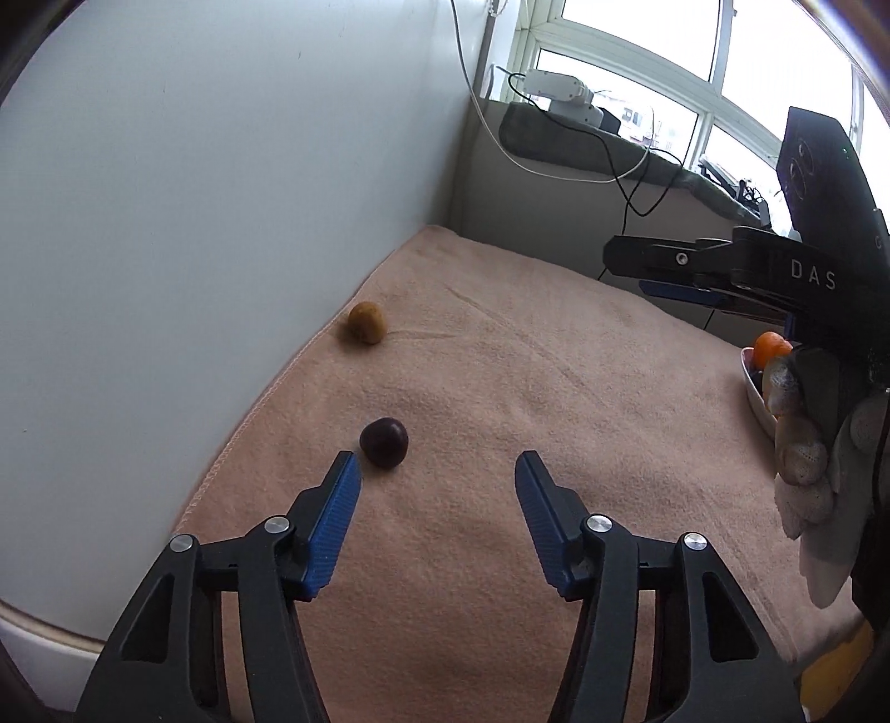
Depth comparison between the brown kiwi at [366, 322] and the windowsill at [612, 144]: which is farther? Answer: the windowsill
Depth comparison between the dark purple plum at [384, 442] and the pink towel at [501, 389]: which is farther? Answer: the pink towel
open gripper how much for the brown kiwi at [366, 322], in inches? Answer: roughly 1.2 inches
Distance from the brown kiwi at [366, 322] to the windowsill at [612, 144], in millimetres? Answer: roughly 458 millimetres
